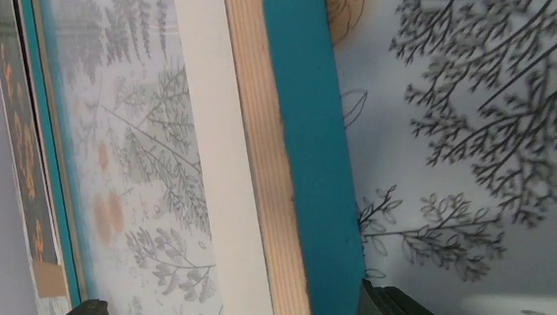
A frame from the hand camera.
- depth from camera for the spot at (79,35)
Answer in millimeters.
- The spot at (79,35) has a depth from the camera of 282 mm.
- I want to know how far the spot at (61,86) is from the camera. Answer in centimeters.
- The camera sees the spot at (61,86) at a depth of 34.4 cm.
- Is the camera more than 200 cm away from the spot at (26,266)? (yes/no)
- no
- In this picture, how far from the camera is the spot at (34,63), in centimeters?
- From the viewpoint of this photo, the spot at (34,63) is 38.0 cm away.
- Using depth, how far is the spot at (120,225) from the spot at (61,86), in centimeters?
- As the crow flies, the spot at (120,225) to the spot at (61,86) is 15.6 cm.
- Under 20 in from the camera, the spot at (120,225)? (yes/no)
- yes
